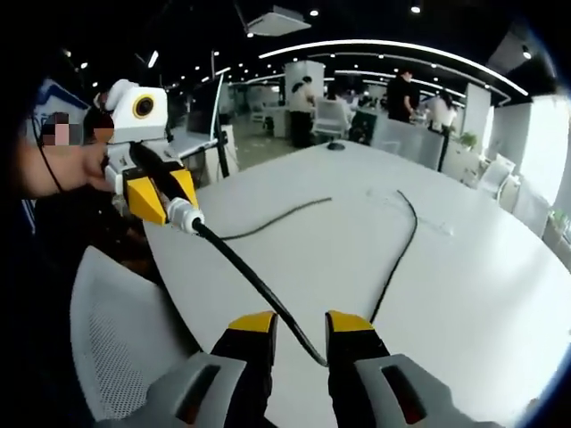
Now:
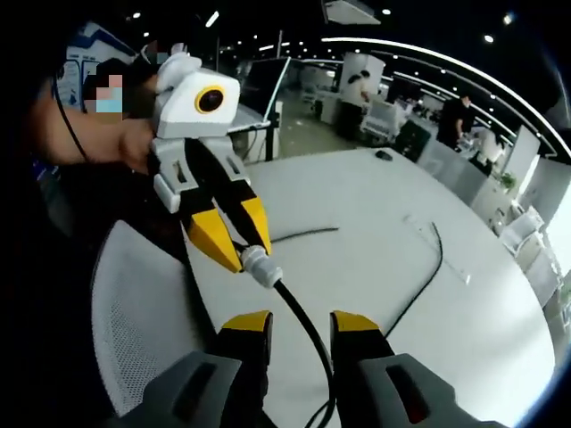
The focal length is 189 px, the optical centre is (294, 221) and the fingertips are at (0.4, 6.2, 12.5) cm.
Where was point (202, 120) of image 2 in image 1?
[141, 125]
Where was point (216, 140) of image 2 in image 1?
[155, 141]
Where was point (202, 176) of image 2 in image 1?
[141, 164]
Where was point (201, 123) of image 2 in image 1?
[140, 127]
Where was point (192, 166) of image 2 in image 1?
[134, 158]
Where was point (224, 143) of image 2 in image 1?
[161, 142]
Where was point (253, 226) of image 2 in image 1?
[179, 186]
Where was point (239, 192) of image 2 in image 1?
[169, 167]
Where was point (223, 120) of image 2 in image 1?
[157, 123]
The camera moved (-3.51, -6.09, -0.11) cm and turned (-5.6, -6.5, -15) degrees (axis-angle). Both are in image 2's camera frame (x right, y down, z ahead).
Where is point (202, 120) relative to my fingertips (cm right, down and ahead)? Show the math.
Same point in image 1: (141, 125)
Lens distortion: too large to triangulate
Depth by eye ≈ 13.1 cm
Right of the camera ≈ -7.8 cm
Down from the camera ≈ -8.6 cm
From the fingertips = (right, down, depth) - fingertips = (-7.8, -8.6, 13.1) - (0.4, 6.2, 12.5) = (-8.2, -14.8, 0.6) cm
Between the fingers? no
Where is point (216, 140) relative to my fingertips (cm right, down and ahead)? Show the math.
Same point in image 1: (155, 141)
Lens distortion: too large to triangulate
Depth by eye ≈ 16.1 cm
Right of the camera ≈ -7.6 cm
Down from the camera ≈ -7.9 cm
From the fingertips = (right, down, depth) - fingertips = (-7.6, -7.9, 16.1) - (0.4, 6.2, 12.5) = (-8.0, -14.1, 3.6) cm
Between the fingers? no
